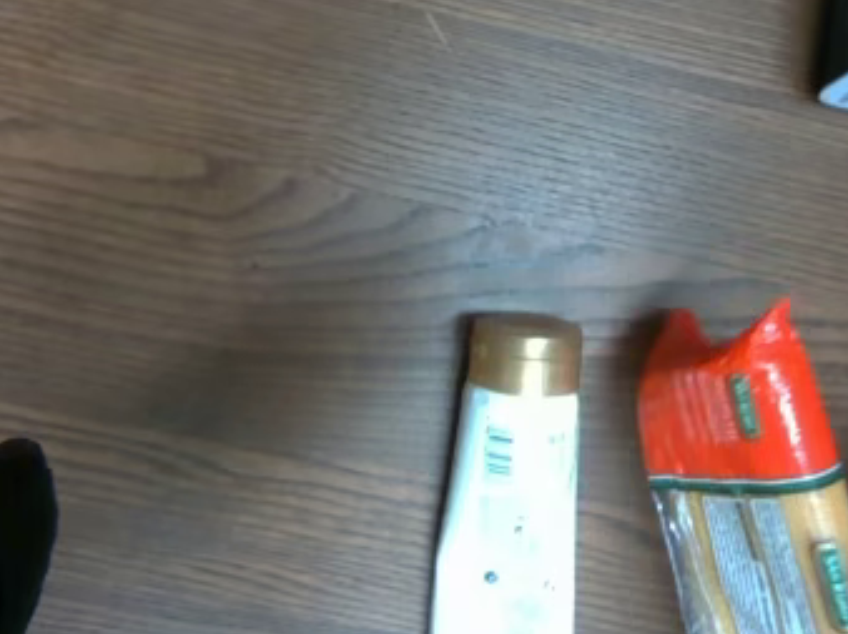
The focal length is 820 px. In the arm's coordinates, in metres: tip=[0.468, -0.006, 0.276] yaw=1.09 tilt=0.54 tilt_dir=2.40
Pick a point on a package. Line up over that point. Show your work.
Package: at (738, 447)
Going straight down, the gripper lands at: (374, 312)
Error right in the image ~ 0.142 m
Error up in the image ~ -0.049 m
Image right, in the arm's axes = (cos(yaw), sin(yaw)) = (cos(1.09), sin(1.09)) = (0.462, 0.887)
Image up, in the arm's axes = (-sin(yaw), cos(yaw)) = (-0.887, 0.462)
Move = error right * image right + error up * image up = 0.142 * (0.462, 0.887) + (-0.049) * (-0.887, 0.462) = (0.109, 0.103) m
Target = tip + move = (0.468, -0.006) + (0.109, 0.103) = (0.577, 0.097) m
Length of the move = sqrt(0.109**2 + 0.103**2) = 0.150 m
Lined up to begin with (within 0.02 m)? 0.150 >= 0.02, so no
